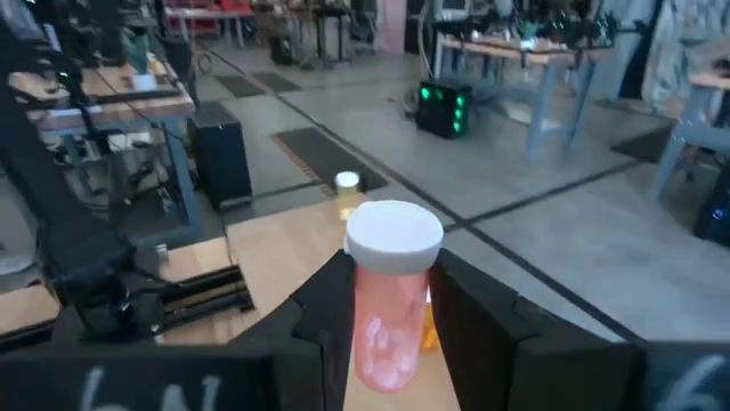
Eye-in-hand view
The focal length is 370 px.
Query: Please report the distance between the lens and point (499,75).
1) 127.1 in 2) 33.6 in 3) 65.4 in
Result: 1) 127.1 in
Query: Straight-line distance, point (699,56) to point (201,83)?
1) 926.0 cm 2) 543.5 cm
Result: 2) 543.5 cm
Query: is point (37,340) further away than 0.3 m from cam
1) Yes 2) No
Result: 1) Yes
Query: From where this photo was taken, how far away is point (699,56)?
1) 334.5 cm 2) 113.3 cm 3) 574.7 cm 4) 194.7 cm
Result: 1) 334.5 cm
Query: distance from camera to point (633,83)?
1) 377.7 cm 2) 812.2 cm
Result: 1) 377.7 cm
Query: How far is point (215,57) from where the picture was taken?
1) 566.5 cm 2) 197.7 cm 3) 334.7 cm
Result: 1) 566.5 cm
